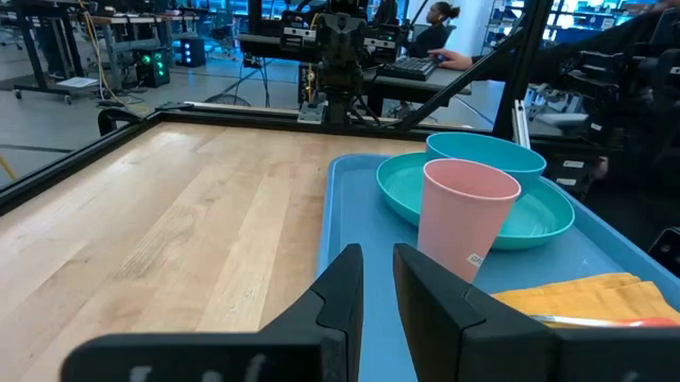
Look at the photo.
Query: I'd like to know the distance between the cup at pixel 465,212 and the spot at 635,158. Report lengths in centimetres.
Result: 77.8 cm
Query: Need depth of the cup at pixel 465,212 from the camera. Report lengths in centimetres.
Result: 27.7 cm
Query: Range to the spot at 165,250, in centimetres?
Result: 35.5 cm
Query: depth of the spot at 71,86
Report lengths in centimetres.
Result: 383.0 cm
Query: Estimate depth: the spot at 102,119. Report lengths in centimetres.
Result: 64.5 cm
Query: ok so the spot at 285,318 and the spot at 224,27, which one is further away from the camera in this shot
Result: The spot at 224,27
